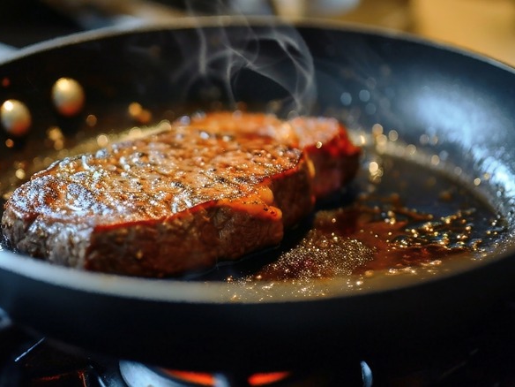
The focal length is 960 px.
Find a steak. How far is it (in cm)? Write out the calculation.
Location: (168, 198)
Opposite edges: (4, 230), (356, 163)
Size in pixels = √((356 − 4)² + (230 − 163)²) = 358 px
Physical size ≈ 14.5 cm
Distance = focal length × physical size / size in pixels = 960 × 14.5 / 358 = 38.9 cm
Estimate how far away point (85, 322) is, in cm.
31.3
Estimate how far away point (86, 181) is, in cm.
39.5
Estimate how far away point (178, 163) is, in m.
0.413
